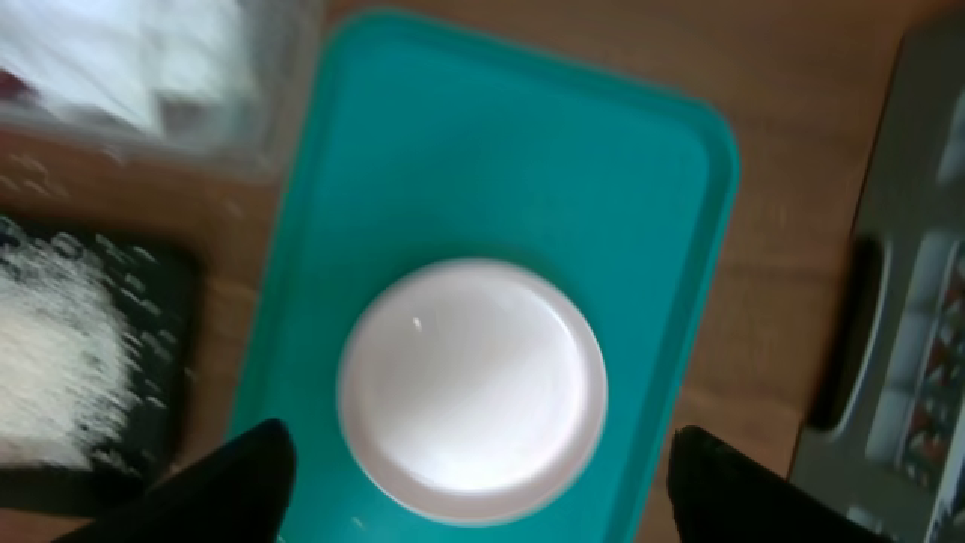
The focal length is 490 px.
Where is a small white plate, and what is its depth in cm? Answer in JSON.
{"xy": [474, 376], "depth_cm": 35.8}
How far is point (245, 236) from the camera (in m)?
0.348
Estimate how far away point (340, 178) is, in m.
0.347
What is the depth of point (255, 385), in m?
0.353
